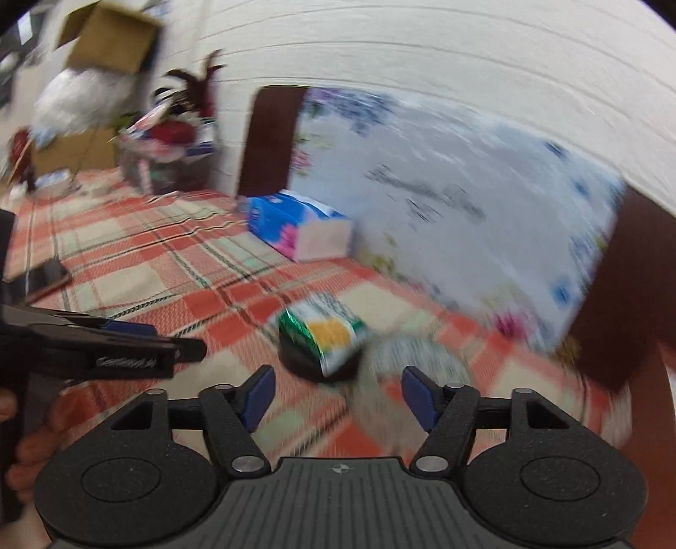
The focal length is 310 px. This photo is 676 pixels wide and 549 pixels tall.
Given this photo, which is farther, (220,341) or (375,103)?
(375,103)

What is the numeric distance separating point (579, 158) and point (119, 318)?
1.704ft

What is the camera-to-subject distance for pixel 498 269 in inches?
14.06

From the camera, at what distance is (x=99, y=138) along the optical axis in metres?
0.687

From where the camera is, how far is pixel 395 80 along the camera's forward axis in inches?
14.81

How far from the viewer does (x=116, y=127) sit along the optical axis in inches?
32.11

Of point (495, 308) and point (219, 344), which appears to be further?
point (495, 308)

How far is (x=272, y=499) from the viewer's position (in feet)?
0.152

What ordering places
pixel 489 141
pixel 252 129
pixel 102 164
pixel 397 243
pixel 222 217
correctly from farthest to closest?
pixel 102 164 → pixel 252 129 → pixel 222 217 → pixel 397 243 → pixel 489 141

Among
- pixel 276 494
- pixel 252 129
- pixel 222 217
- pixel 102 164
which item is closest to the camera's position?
pixel 276 494

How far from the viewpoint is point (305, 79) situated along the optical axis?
18.21 inches

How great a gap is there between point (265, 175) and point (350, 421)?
49.8 cm

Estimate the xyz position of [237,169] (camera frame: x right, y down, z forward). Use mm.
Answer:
(-233, -280, 626)

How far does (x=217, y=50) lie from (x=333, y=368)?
82.5 cm

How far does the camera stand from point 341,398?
0.234 m

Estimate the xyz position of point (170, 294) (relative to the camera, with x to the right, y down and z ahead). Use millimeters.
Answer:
(-181, -2, 296)

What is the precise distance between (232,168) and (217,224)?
9.30 inches

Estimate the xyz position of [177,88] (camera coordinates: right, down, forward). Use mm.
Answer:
(-389, -490, 541)

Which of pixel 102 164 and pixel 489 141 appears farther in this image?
pixel 102 164

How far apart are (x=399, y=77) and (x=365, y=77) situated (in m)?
0.058

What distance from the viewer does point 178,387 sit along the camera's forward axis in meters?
0.206

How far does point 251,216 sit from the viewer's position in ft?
1.506

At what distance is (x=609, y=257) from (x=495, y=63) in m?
0.283
